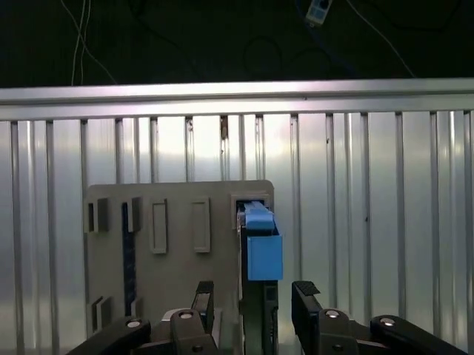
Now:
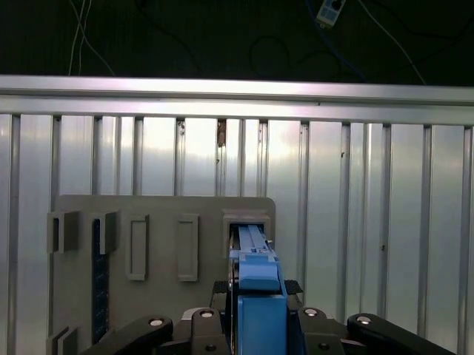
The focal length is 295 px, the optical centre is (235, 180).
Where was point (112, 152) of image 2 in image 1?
[132, 148]
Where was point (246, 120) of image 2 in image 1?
[245, 116]
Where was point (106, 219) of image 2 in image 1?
[132, 202]
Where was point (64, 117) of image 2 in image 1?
[89, 120]
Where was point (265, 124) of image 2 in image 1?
[261, 118]
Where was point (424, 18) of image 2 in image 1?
[408, 13]
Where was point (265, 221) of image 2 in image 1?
[265, 197]
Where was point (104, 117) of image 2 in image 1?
[124, 119]
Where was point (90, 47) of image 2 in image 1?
[91, 56]
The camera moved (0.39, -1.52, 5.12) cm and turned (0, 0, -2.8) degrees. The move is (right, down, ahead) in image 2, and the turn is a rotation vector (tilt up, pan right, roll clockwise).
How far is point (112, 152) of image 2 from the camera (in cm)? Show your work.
Match in image 1: (132, 148)
Lens distortion: small
Without the rotation = (132, 148) rotated by (0, 0, 2.8) degrees = (134, 143)
Shift in x = 134 - 112 = 22 px
Pixels from centre = 134 - 235 = -101 px
Depth = (focal length * move right - pixels from centre * move ahead) / shift = (295 * 0.39 - (-101) * 5.12) / 22 = (115.05 - (-517.12)) / 22 = 632.17 / 22 = 28.7 cm
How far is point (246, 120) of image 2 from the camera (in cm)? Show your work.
Match in image 1: (245, 116)
Lens distortion: small
Without the rotation = (245, 116) rotated by (0, 0, 2.8) degrees = (248, 117)
Shift in y = 117 - 120 = -3 px, too small to triangulate
Depth ≈ 28.4 cm
